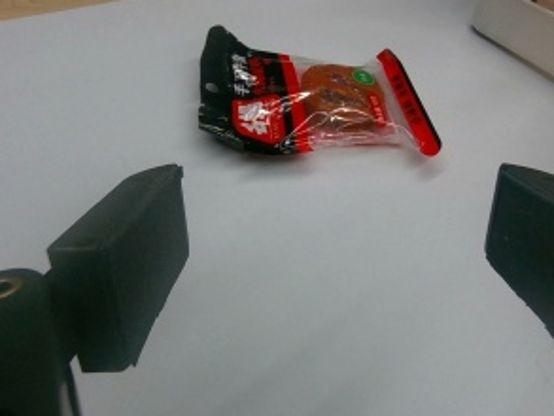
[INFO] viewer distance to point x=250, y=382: 17 cm
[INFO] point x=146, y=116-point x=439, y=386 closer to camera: Point x=439, y=386
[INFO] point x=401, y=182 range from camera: 26 cm
